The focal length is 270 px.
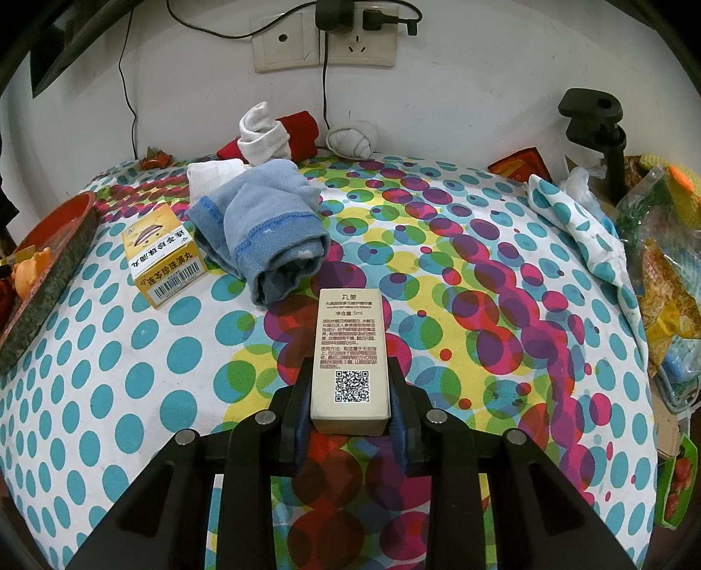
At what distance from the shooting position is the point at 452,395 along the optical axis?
12.6 cm

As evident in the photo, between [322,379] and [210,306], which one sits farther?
[210,306]

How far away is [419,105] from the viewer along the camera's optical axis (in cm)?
25.4

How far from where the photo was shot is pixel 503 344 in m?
0.14

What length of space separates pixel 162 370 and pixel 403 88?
0.36 m

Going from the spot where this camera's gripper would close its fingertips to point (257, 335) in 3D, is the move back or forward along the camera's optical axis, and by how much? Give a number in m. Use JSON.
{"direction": "forward", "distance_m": 0.022}

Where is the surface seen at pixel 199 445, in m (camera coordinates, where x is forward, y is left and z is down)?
(0.063, 0.046, 0.045)

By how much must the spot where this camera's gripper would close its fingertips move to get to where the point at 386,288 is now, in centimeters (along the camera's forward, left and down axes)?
(4.2, -2.2, -4.2)

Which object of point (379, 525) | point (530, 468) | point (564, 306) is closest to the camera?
point (530, 468)

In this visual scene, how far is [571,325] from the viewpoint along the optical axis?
147 mm

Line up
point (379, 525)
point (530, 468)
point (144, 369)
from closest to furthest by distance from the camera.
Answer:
point (530, 468), point (379, 525), point (144, 369)

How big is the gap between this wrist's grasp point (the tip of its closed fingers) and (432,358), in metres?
0.04

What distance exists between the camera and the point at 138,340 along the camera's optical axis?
0.15 m

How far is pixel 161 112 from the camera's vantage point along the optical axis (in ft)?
0.93

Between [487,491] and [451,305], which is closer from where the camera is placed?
[487,491]

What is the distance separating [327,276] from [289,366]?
6.7cm

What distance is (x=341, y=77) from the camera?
24.4 cm

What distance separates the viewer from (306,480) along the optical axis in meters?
0.10

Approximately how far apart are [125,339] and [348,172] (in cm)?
27.0

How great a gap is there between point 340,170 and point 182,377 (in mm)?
260

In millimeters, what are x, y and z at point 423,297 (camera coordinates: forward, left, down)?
(167, -46, 0)

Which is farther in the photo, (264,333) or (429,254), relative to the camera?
(429,254)

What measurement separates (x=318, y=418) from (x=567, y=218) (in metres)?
0.28

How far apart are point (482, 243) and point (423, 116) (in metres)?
0.19

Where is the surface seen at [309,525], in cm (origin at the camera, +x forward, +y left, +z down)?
(8.7, 1.8, 10.1)

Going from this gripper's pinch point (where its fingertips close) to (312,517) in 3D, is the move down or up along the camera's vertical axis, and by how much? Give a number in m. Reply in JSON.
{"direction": "down", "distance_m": 0.061}

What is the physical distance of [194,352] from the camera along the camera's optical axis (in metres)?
0.14
